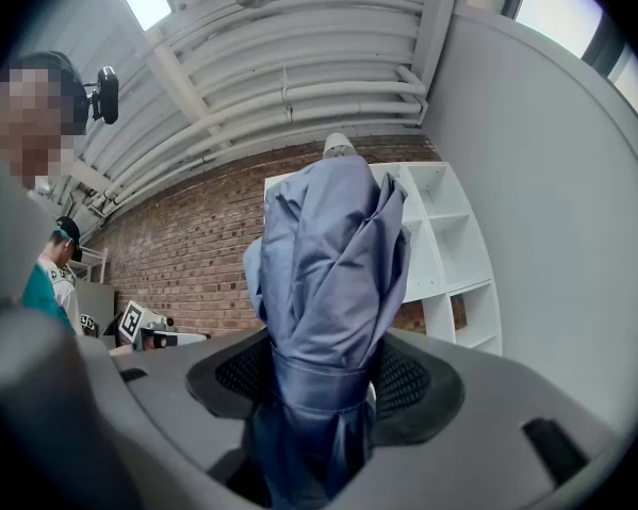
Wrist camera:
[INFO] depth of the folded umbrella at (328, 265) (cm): 6.1
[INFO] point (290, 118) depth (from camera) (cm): 90.9
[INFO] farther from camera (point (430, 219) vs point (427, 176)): point (427, 176)
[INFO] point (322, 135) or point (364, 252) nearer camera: point (364, 252)
